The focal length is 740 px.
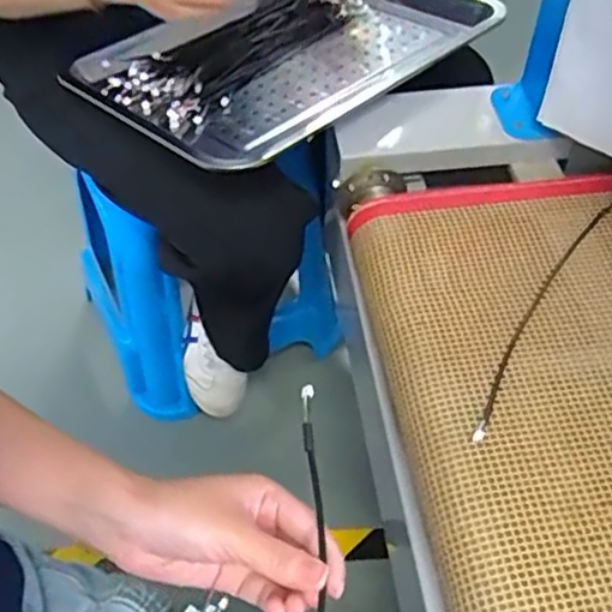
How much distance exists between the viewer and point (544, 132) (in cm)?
65.1

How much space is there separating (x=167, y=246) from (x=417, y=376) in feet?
1.11

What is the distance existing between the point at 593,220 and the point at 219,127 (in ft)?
1.11

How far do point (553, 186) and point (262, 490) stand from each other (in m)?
0.39

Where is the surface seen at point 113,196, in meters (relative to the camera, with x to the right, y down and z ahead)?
(-0.206, -0.118, 0.795)

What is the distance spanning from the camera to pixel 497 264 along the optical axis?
59.3cm

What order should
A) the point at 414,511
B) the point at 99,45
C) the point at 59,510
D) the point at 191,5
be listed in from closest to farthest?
1. the point at 59,510
2. the point at 414,511
3. the point at 191,5
4. the point at 99,45

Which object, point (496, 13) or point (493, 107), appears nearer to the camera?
point (493, 107)

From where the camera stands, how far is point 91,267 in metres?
1.17

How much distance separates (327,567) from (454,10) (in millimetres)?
624

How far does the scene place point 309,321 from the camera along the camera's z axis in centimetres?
117.0

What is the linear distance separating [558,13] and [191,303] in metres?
0.61

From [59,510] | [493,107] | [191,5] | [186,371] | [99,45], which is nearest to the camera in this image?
[59,510]

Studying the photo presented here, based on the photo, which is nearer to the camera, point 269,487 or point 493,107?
point 269,487

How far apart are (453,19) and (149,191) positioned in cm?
36.4

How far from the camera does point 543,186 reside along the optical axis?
0.63 m

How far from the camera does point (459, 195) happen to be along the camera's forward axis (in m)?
0.63

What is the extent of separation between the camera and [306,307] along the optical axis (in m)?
1.17

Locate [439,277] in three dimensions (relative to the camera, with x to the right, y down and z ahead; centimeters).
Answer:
(10.6, -2.3, 59.0)

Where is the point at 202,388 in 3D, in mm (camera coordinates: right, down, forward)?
(-143, 113, 1029)

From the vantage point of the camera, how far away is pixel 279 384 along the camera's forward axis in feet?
4.00

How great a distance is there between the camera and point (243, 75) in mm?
742

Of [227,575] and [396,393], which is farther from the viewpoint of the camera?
[396,393]
